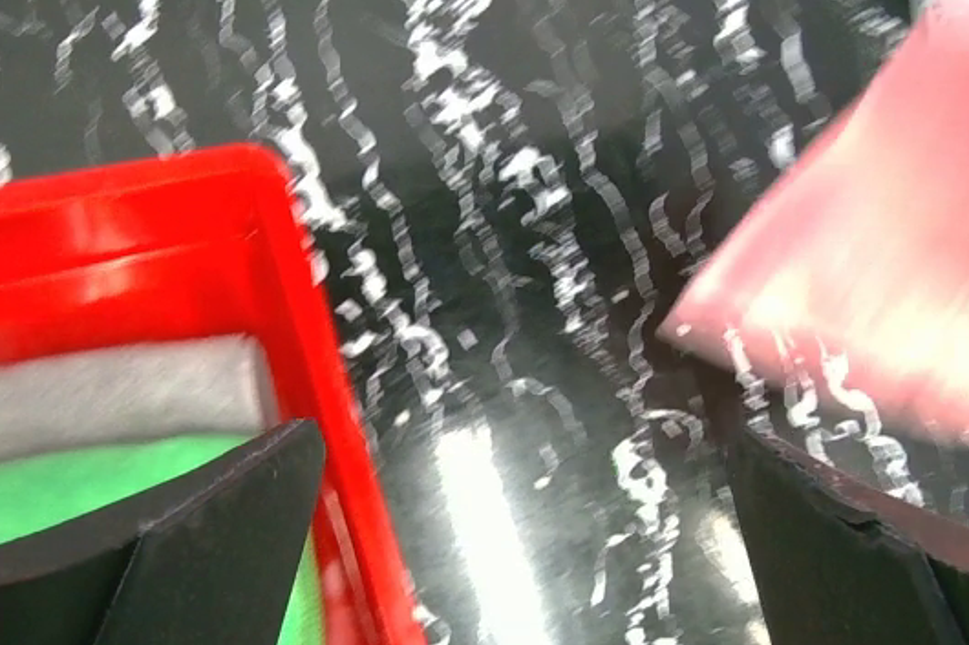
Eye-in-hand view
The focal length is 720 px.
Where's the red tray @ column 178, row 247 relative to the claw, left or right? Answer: left
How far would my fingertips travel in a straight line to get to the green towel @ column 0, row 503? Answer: approximately 0.280 meters
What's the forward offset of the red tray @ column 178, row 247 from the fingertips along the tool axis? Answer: approximately 0.201 meters
